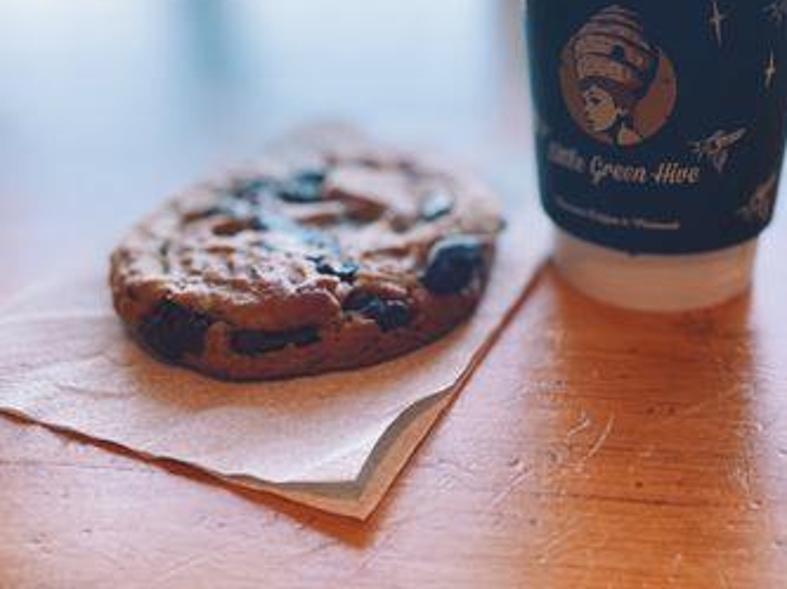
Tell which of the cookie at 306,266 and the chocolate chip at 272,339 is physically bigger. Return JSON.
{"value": "cookie"}
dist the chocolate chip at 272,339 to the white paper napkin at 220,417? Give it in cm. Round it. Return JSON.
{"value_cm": 2}
